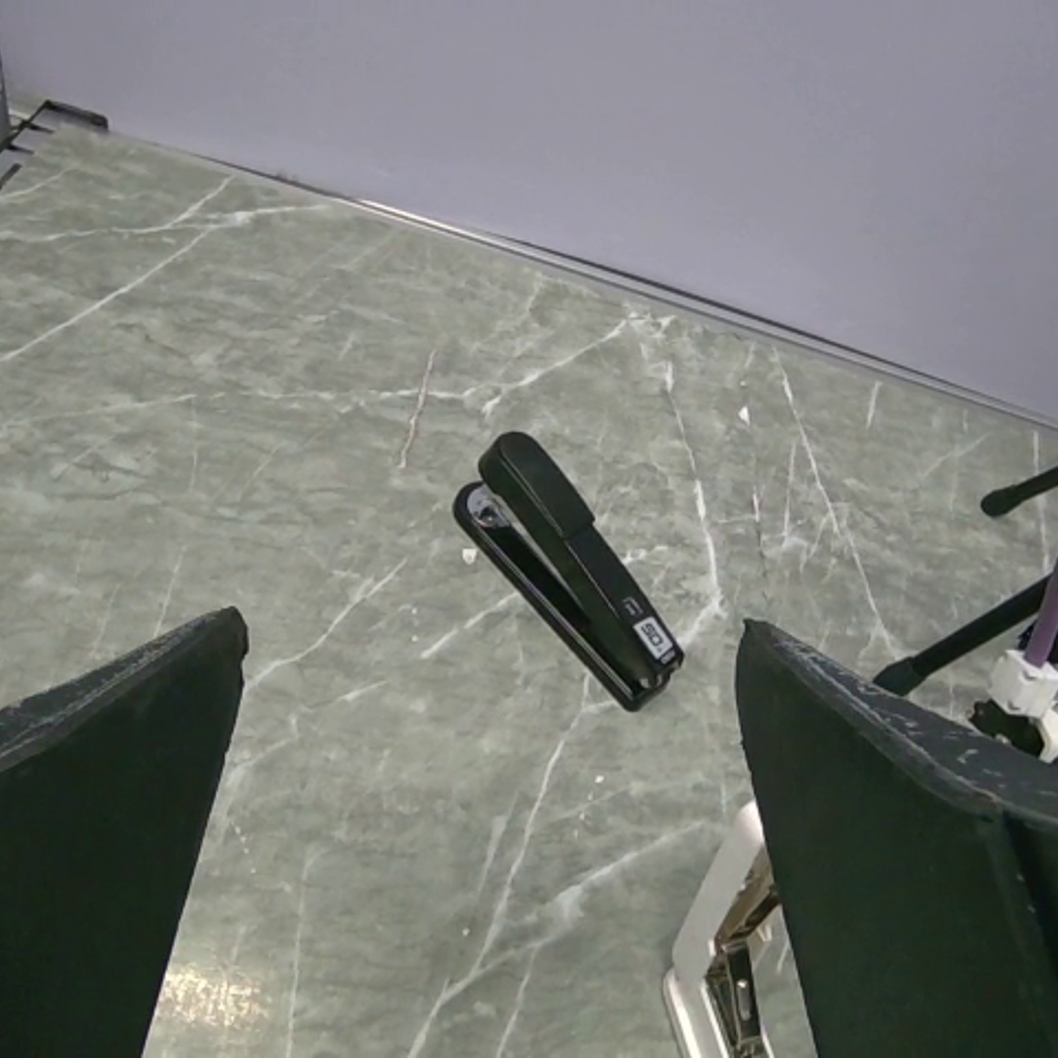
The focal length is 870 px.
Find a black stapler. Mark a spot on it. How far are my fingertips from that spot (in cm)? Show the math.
Where the fingertips would meet: pixel (487, 637), depth ≈ 14.9 cm
Black stapler: pixel (527, 516), depth ≈ 43.8 cm
Ahead = object depth − fingertip depth = 43.8 − 14.9 = 28.9 cm
Right of the fingertips ≈ 0.9 cm
Down from the fingertips ≈ -2.7 cm
Total distance = √(ahead² + right² + down²) = √(28.9² + 0.9² + (-2.7)²) = 29.0 cm
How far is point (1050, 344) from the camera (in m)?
0.695
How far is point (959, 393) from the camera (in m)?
0.718
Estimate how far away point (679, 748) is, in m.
0.433
